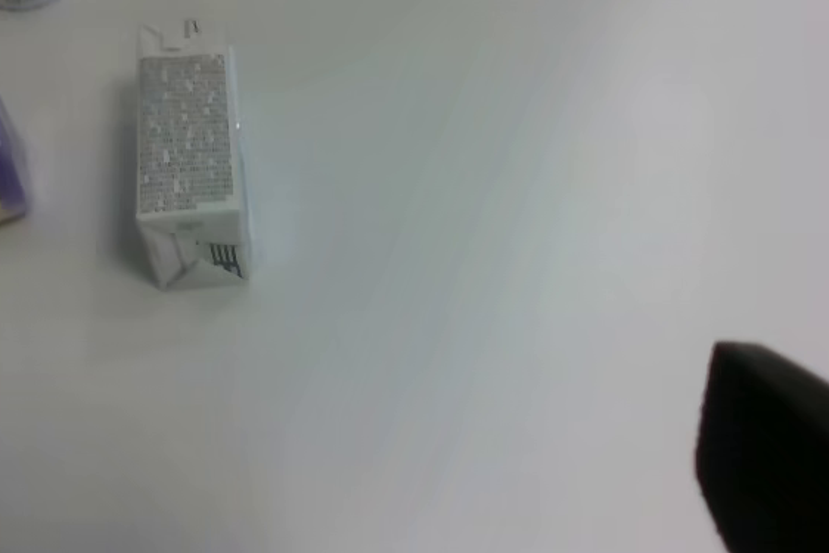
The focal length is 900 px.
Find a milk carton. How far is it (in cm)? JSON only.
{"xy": [191, 165], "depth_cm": 36.6}
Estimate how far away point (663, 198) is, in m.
0.453
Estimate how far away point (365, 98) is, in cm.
47.7
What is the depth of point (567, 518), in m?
0.362
